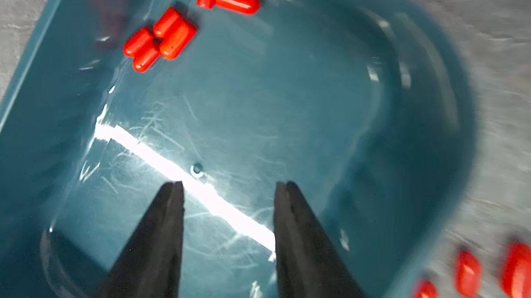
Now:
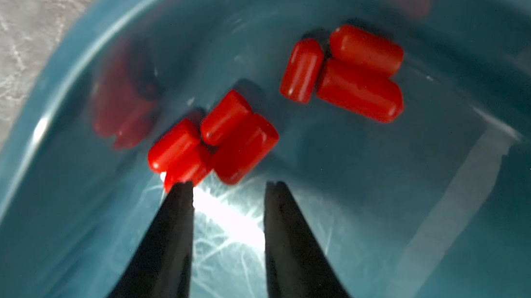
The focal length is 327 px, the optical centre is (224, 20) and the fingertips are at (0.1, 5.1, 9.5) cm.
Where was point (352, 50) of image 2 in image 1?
out of view
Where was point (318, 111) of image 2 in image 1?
[216, 13]
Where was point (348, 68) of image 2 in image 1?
out of view
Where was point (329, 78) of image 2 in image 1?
out of view
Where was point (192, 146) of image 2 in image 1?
[148, 39]
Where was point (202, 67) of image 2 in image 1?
out of view
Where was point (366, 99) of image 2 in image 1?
[239, 3]
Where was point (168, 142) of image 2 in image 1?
[134, 39]
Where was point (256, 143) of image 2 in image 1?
[184, 35]
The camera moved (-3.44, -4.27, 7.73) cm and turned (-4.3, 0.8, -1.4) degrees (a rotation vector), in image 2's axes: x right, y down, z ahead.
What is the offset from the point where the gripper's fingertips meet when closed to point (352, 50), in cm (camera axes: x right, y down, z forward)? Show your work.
Same point in image 1: out of view, so can't triangulate
Depth ≈ 9.5 cm
Right of the camera = (x − centre x) × depth / focal length = (352 − 224) × 9.5 / 327 = 3.7 cm
Down from the camera = (y − centre y) × depth / focal length = (50 − 20) × 9.5 / 327 = 0.9 cm
Offset = (right, down, depth) − fingertips = (3.7, 0.9, 9.5) − (0.1, 5.1, 9.5) = (3.6, -4.2, 0.0) cm
Between the fingers? no
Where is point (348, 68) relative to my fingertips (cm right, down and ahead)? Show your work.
Same point in image 1: out of view, so can't triangulate
Depth ≈ 9.7 cm
Right of the camera = (x − centre x) × depth / focal length = (348 − 224) × 9.7 / 327 = 3.7 cm
Down from the camera = (y − centre y) × depth / focal length = (68 − 20) × 9.7 / 327 = 1.4 cm
Offset = (right, down, depth) − fingertips = (3.7, 1.4, 9.7) − (0.1, 5.1, 9.5) = (3.6, -3.7, 0.2) cm
Between the fingers? no
